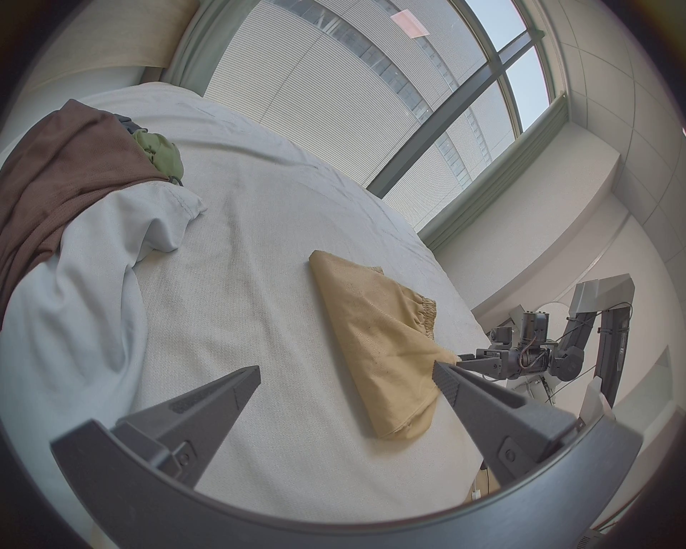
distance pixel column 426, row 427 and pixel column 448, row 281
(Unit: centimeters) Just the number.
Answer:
100.4
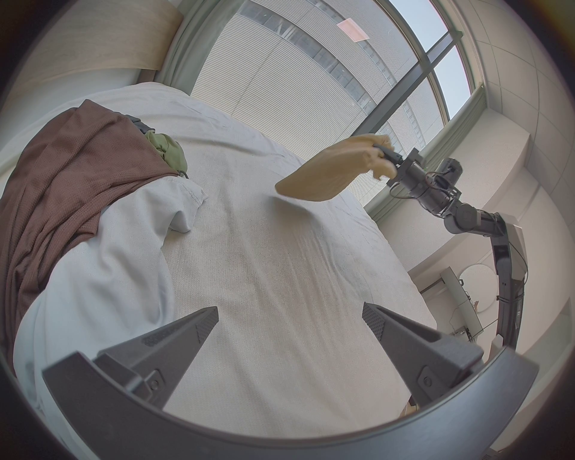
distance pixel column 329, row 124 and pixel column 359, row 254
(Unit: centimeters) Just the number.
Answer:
119.1
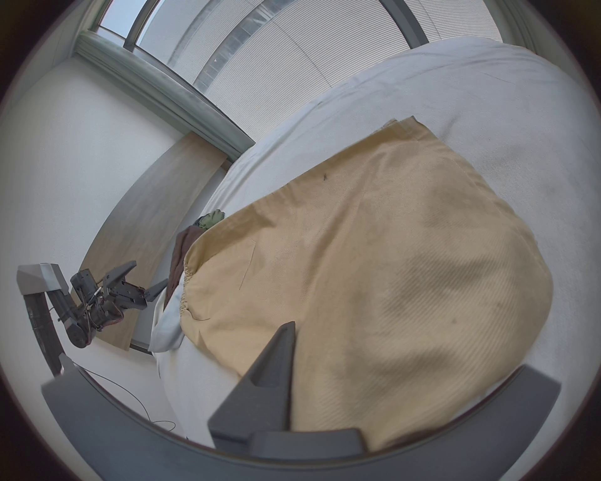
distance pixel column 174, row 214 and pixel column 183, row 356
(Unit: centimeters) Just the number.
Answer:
87.6
